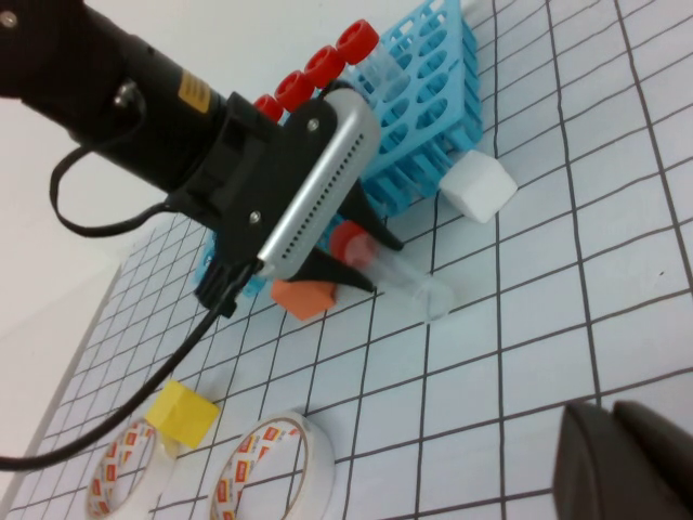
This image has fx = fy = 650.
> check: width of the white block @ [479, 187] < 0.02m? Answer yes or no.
no
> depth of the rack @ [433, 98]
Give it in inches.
approx. 17.2in
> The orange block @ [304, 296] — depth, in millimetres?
approx. 455mm
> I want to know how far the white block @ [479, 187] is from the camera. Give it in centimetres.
approx. 39.2cm
